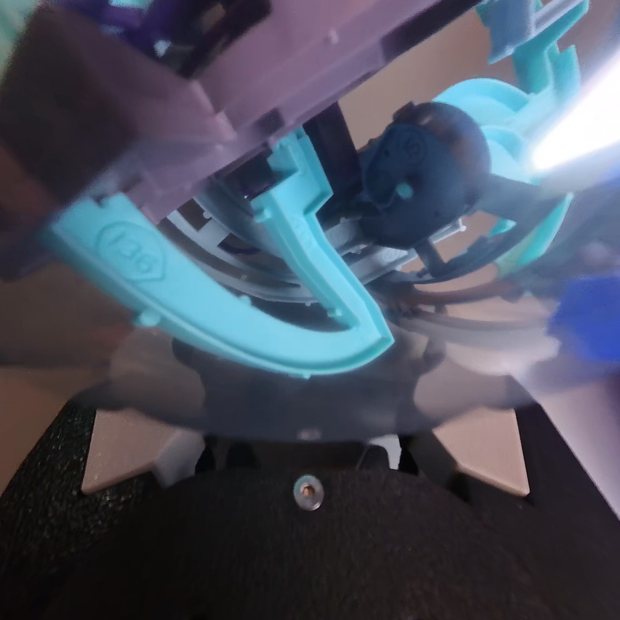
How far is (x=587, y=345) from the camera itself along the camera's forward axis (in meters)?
0.055

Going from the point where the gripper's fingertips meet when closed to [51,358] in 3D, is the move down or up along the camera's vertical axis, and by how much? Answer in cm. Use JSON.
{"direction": "down", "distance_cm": 2.9}

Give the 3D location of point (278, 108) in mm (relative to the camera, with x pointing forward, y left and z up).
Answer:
(49, 6, 38)

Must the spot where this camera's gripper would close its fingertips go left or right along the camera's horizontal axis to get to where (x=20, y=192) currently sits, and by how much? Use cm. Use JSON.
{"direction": "left", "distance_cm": 4.7}

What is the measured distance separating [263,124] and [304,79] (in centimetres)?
1.1

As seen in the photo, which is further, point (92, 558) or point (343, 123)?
point (343, 123)

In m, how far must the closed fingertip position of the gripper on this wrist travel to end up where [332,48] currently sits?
0.115

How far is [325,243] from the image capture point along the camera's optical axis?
6.3 cm

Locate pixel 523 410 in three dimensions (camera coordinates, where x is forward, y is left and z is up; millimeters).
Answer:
(70, -57, -27)

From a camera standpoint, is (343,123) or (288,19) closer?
(288,19)

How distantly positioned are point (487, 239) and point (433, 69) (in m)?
0.196

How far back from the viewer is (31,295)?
0.060m

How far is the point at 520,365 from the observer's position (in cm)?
6.2

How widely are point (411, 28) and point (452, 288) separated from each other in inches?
1.91

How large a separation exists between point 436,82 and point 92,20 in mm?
206

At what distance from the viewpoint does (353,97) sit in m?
0.173

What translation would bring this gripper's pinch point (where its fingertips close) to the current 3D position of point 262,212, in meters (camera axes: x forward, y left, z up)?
(-0.094, 0.011, 0.008)

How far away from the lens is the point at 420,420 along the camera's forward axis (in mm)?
69

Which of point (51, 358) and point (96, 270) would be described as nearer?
point (96, 270)

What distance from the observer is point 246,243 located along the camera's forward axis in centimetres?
8.2

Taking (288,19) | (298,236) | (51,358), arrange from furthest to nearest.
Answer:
1. (51,358)
2. (298,236)
3. (288,19)

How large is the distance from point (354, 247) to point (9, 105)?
7.5 cm

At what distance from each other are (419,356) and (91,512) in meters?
0.072

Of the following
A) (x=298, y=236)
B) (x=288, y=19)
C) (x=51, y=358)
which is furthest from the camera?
(x=51, y=358)

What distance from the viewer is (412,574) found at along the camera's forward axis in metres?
0.040

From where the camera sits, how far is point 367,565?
0.041m

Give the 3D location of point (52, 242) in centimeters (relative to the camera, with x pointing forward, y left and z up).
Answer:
(3.2, 3.2, 0.8)
